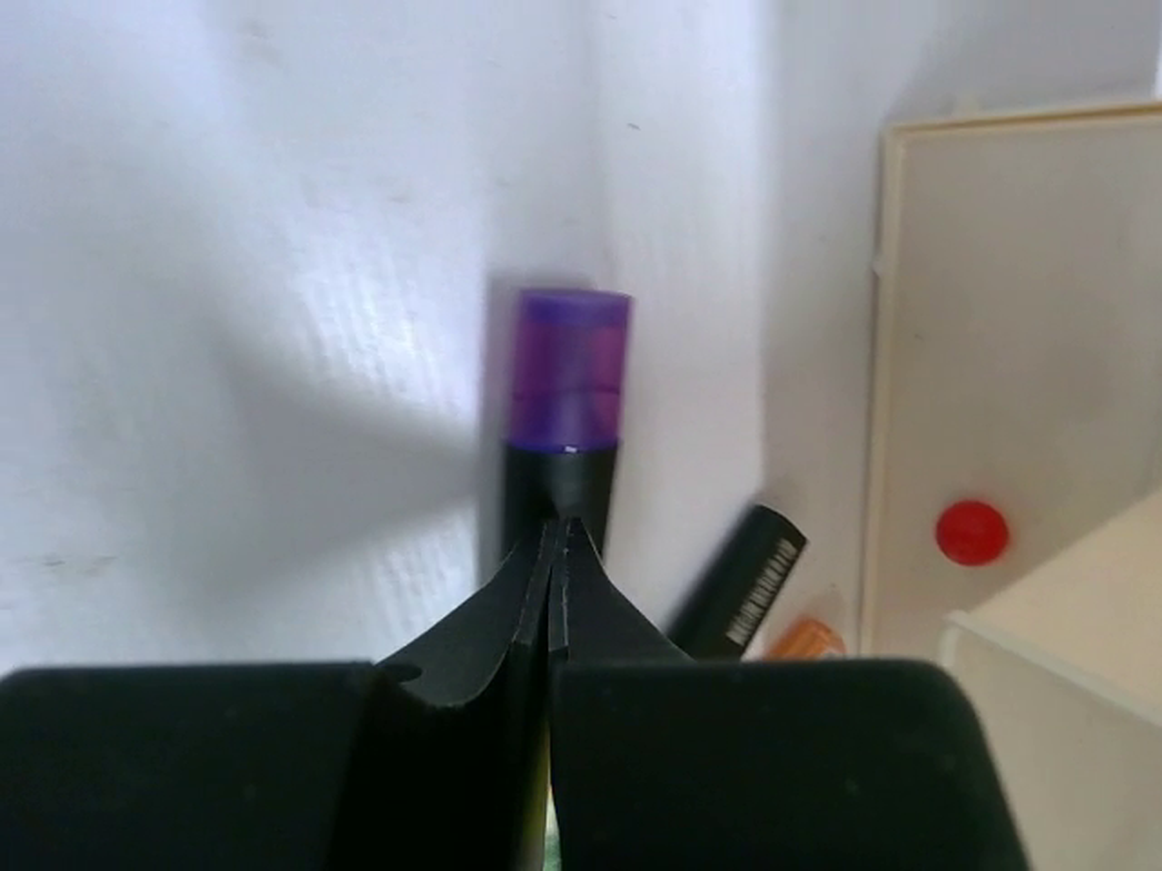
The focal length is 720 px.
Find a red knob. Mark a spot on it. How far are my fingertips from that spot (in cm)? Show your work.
Where the fingertips would meet: pixel (559, 533), depth ≈ 14.9 cm
Red knob: pixel (970, 527), depth ≈ 20.6 cm
Ahead = object depth - fingertip depth = 20.6 - 14.9 = 5.7 cm
Right of the fingertips ≈ 11.7 cm
Down from the fingertips ≈ 0.6 cm
Total distance = sqrt(ahead^2 + right^2 + down^2) = sqrt(5.7^2 + 11.7^2 + 0.6^2) = 13.0 cm
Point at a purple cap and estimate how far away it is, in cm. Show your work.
Location: (571, 331)
Opposite edges: (561, 451), (576, 290)
Size in the image = sqrt((576 - 561)^2 + (451 - 290)^2) = 162 px
True size ≈ 3.3 cm
Depth = focal length * true size / size in the image = 720 * 3.3 / 162 = 14.7 cm
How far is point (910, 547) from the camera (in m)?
0.234
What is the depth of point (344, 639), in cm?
15.1
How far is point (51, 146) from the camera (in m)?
0.102
